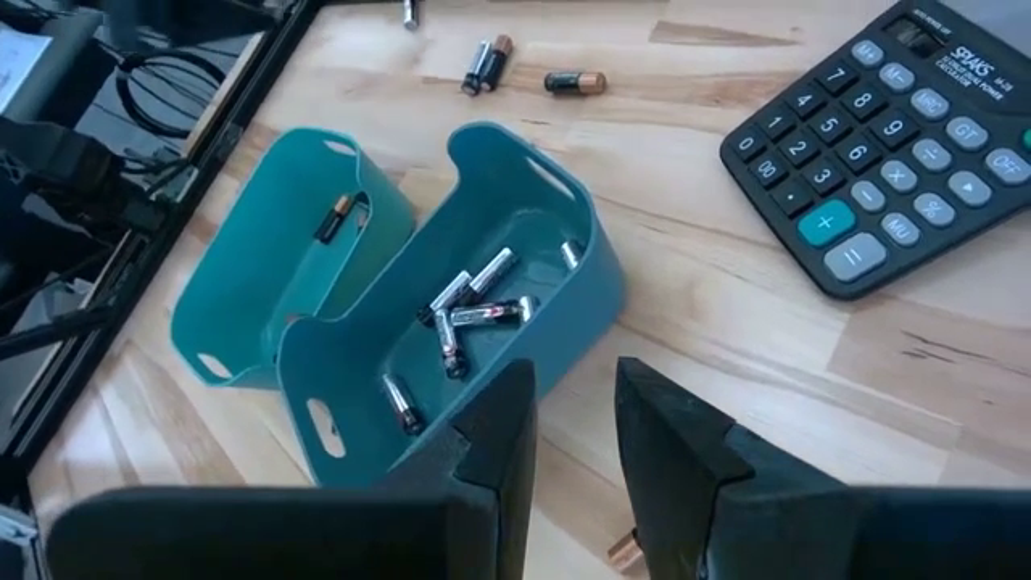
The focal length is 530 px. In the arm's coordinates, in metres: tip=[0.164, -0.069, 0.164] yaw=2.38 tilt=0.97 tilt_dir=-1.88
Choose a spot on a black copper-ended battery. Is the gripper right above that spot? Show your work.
Black copper-ended battery: at (564, 82)
Spot straight below the gripper: (744, 482)
Gap right in the image ≈ -0.070 m
Gap up in the image ≈ 0.282 m
Image right, in the arm's axes = (cos(yaw), sin(yaw)) = (cos(2.38), sin(2.38)) = (-0.724, 0.690)
Image up, in the arm's axes = (-sin(yaw), cos(yaw)) = (-0.690, -0.724)
Move = gap right * image right + gap up * image up = -0.070 * (-0.724, 0.690) + 0.282 * (-0.690, -0.724) = (-0.144, -0.252) m
Goal = tip + move = (0.164, -0.069) + (-0.144, -0.252) = (0.020, -0.321) m
Distance to move = sqrt((-0.144)^2 + (-0.252)^2) = 0.290 m
Lined up (within 0.02 m)? 0.290 >= 0.02, so no
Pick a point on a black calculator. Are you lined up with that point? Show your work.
Black calculator: at (878, 161)
Spot straight below the gripper: (744, 482)
Gap right in the image ≈ 0.089 m
Gap up in the image ≈ 0.132 m
Image right, in the arm's axes = (cos(yaw), sin(yaw)) = (cos(2.38), sin(2.38)) = (-0.724, 0.690)
Image up, in the arm's axes = (-sin(yaw), cos(yaw)) = (-0.690, -0.724)
Move = gap right * image right + gap up * image up = 0.089 * (-0.724, 0.690) + 0.132 * (-0.690, -0.724) = (-0.156, -0.034) m
Goal = tip + move = (0.164, -0.069) + (-0.156, -0.034) = (0.008, -0.103) m
Distance to move = sqrt((-0.156)^2 + (-0.034)^2) = 0.160 m
Lined up (within 0.02 m)? 0.160 >= 0.02, so no
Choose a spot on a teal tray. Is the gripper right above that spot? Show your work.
Teal tray: at (274, 276)
Spot straight below the gripper: (744, 482)
Gap right in the image ≈ -0.362 m
Gap up in the image ≈ 0.199 m
Image right, in the arm's axes = (cos(yaw), sin(yaw)) = (cos(2.38), sin(2.38)) = (-0.724, 0.690)
Image up, in the arm's axes = (-sin(yaw), cos(yaw)) = (-0.690, -0.724)
Move = gap right * image right + gap up * image up = -0.362 * (-0.724, 0.690) + 0.199 * (-0.690, -0.724) = (0.125, -0.394) m
Goal = tip + move = (0.164, -0.069) + (0.125, -0.394) = (0.289, -0.463) m
Distance to move = sqrt(0.125^2 + (-0.394)^2) = 0.413 m
Lined up (within 0.02 m)? 0.413 >= 0.02, so no
